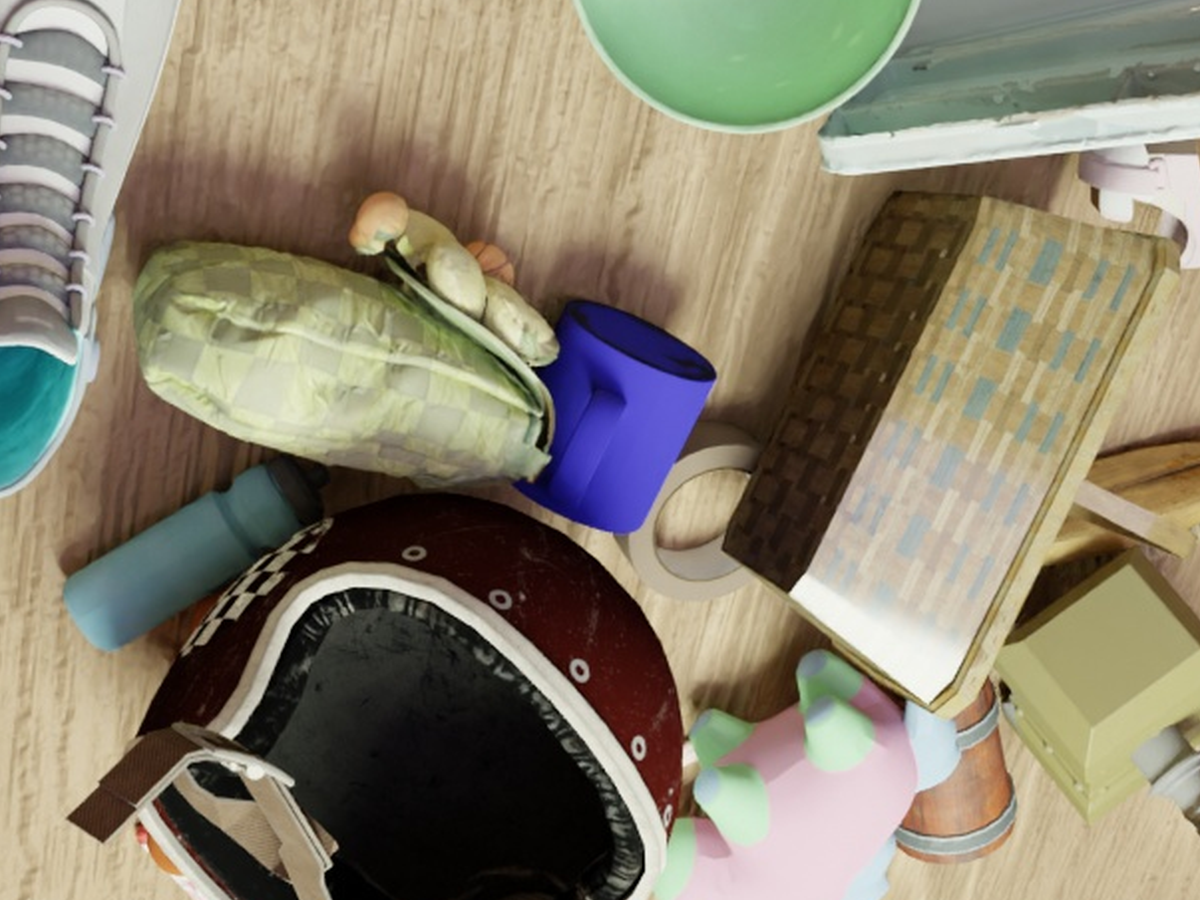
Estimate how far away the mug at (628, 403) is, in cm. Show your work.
Edges: (649, 321), (563, 517)
Actual size ~ 10.0 cm
Apparent size = sqrt((649 - 563)**2 + (517 - 321)**2) = 214 px
Focal length ~ 1830 px
Distance = focal length * actual size / apparent size = 1830 * 10.0 / 214 = 85.5 cm
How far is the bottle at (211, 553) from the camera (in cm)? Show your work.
Edges: (74, 626), (326, 472)
Actual size ~ 13.6 cm
Apparent size = sqrt((326 - 74)**2 + (626 - 472)**2) = 295 px
Distance = focal length * actual size / apparent size = 1830 * 13.6 / 295 = 84.4 cm
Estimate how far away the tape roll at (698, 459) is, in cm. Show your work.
Edges: (698, 421), (698, 601)
Actual size ~ 9.4 cm
Apparent size = 601 - 421 = 180 px
Distance = focal length * actual size / apparent size = 1830 * 9.4 / 180 = 95.6 cm
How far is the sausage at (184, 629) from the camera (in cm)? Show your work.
Edges: (199, 599), (158, 870)
Actual size ~ 13.4 cm
Apparent size = sqrt((199 - 158)**2 + (870 - 599)**2) = 274 px
Distance = focal length * actual size / apparent size = 1830 * 13.4 / 274 = 89.5 cm
